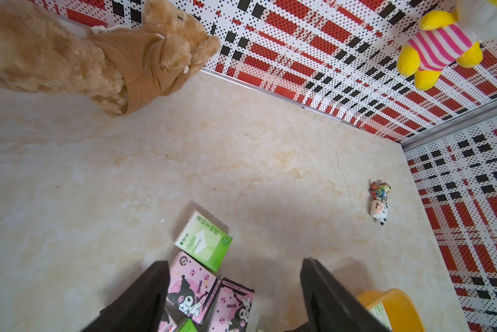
Operator: does the gripper need to shift left to line up with the pink packs @ (189, 290)
1: No
2: Yes
Robot: 2
Operator: My hand camera: how far up or down to the pink packs @ (189, 290) from my aim?
1: down 6.4 inches
2: up 6.4 inches
Robot: 1
Operator: Please estimate how far the pink packs @ (189, 290) lies ahead of the gripper tips along its pointing axis.
1: 5.2 inches
2: 2.3 inches
3: 3.4 inches
4: 1.5 inches
Robot: 3
